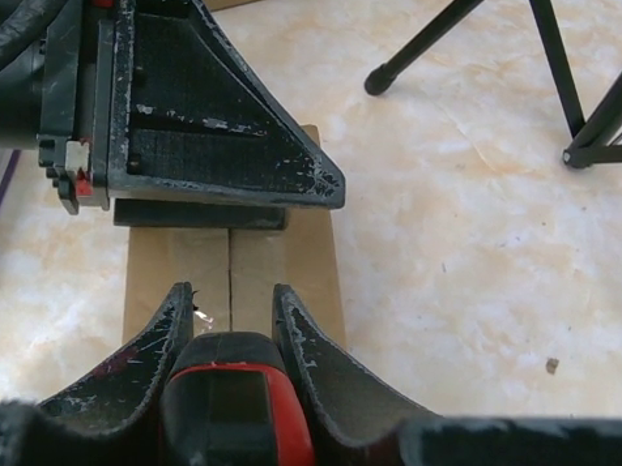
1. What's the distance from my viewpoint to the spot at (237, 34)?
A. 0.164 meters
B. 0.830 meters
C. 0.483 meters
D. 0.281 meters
C.
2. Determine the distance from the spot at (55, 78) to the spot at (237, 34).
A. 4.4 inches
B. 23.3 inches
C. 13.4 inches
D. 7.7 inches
C.
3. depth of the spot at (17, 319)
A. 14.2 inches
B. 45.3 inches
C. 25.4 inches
A.
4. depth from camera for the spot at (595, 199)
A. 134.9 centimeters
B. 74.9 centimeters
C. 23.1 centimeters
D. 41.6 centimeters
D.
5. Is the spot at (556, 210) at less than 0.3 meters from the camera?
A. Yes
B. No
B.
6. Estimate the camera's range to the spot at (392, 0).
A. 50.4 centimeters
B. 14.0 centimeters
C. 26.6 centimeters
A.
